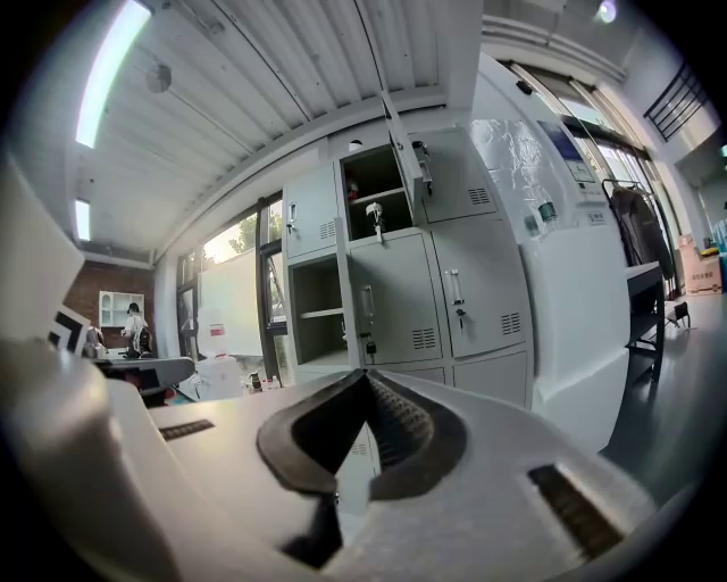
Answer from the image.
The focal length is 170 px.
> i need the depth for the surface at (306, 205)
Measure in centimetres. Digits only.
69.5
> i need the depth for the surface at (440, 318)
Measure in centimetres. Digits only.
51.0
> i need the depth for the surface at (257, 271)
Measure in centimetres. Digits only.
163.1
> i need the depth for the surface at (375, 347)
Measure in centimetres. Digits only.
37.6
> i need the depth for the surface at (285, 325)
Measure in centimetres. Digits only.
149.2
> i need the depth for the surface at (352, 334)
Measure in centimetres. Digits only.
35.1
